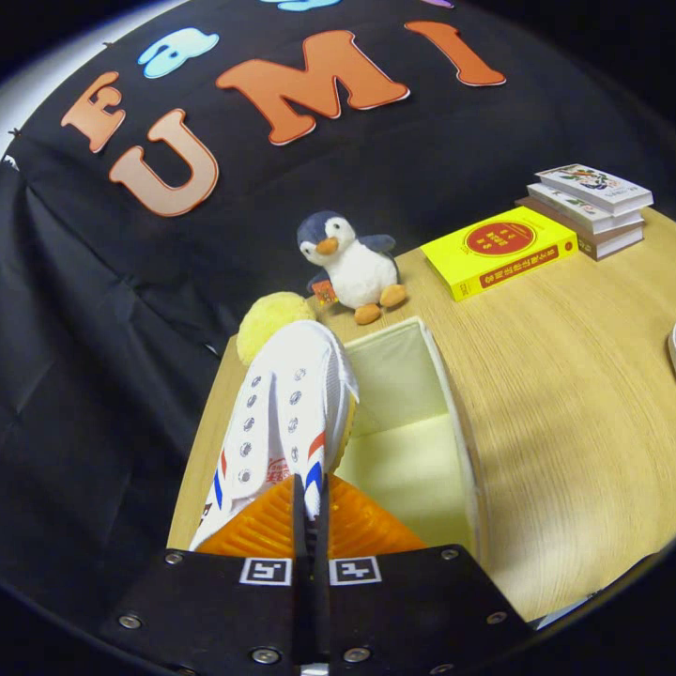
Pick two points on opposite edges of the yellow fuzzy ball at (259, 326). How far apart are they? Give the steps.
Real size ≈ 15.1 cm
Endpoints: (236, 343), (303, 298)
Size in pixels = √((303 − 236)² + (343 − 298)²) = 81 px
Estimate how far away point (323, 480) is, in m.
0.13
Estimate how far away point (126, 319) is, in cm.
84.8
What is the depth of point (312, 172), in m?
0.60
